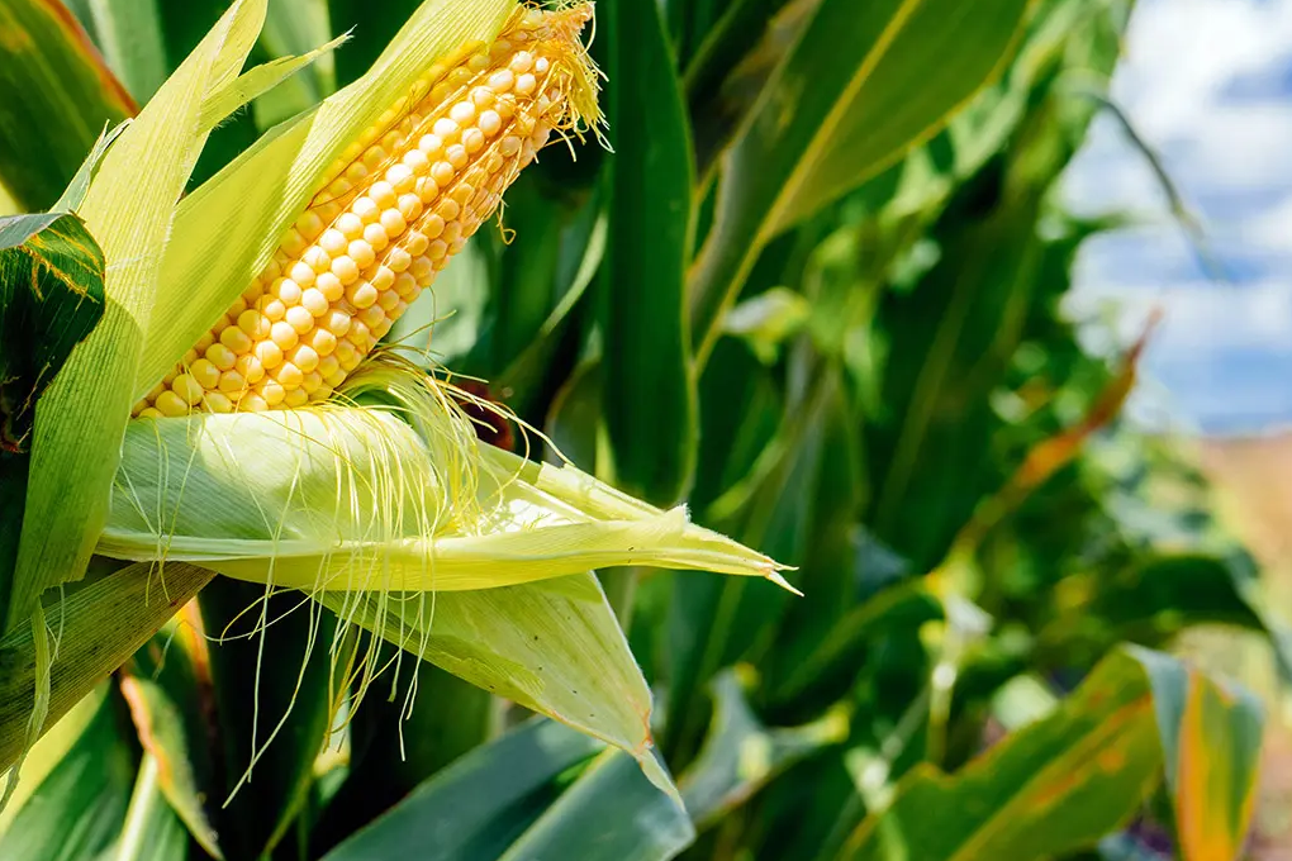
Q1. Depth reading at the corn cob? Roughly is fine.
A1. About 38 centimeters

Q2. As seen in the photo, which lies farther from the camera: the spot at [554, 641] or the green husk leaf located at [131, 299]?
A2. The spot at [554, 641]

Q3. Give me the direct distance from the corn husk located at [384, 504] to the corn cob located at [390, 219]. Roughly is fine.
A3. About 8 centimeters

